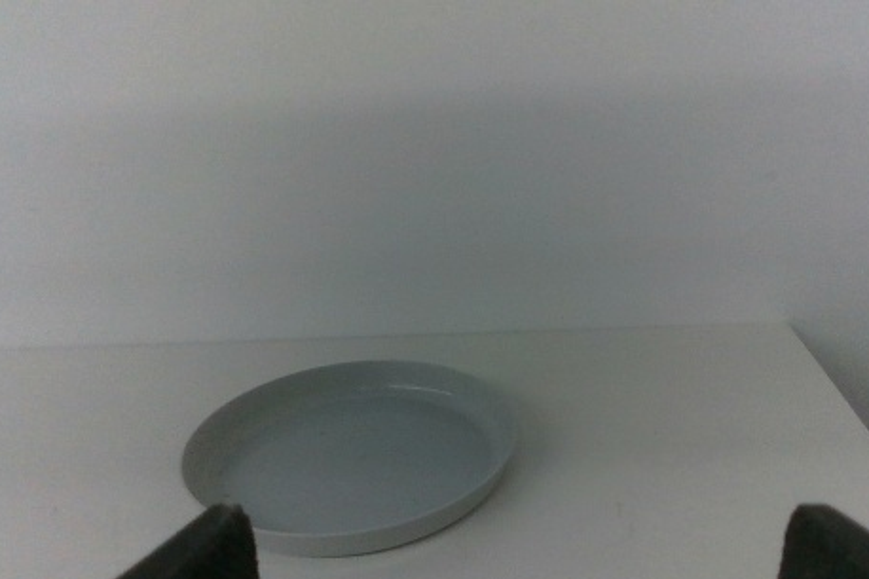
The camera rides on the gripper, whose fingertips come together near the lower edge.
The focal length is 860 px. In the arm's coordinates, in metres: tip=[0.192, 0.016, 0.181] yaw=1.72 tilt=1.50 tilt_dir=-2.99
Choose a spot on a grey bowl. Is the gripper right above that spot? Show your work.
Grey bowl: pixel (351, 456)
Where the gripper would land: below the picture
Error right in the picture ~ -0.079 m
Error up in the picture ~ 0.327 m
Picture right, in the arm's axes = (cos(yaw), sin(yaw)) = (cos(1.72), sin(1.72)) = (-0.149, 0.989)
Picture up, in the arm's axes = (-sin(yaw), cos(yaw)) = (-0.989, -0.149)
Move = error right * picture right + error up * picture up = -0.079 * (-0.149, 0.989) + 0.327 * (-0.989, -0.149) = (-0.312, -0.127) m
Goal = tip + move = (0.192, 0.016) + (-0.312, -0.127) = (-0.120, -0.111) m
Length of the move = sqrt((-0.312)**2 + (-0.127)**2) = 0.337 m
Lined up (within 0.02 m)? 0.337 >= 0.02, so no
